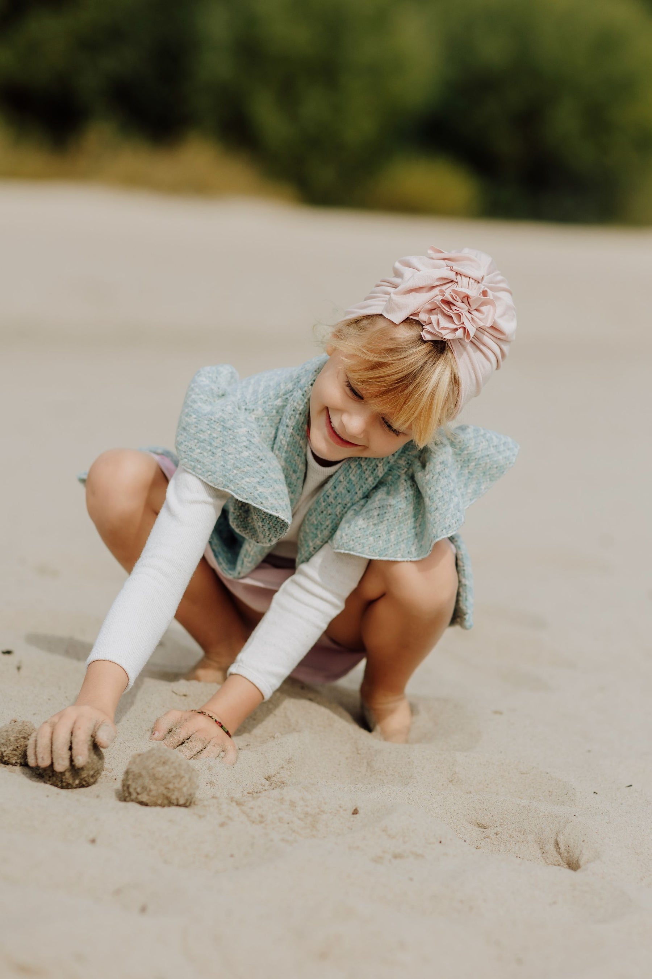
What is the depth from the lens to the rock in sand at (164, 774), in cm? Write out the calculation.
Opposite edges: (122, 777), (198, 777)
Physical size parallel to the image plane ≈ 6.6 cm
Apparent size = 198 − 122 = 76 px
Focal length ≈ 2160 px
Distance = focal length × physical size ÷ apparent size = 2160 × 6.6 ÷ 76 = 187.6 cm
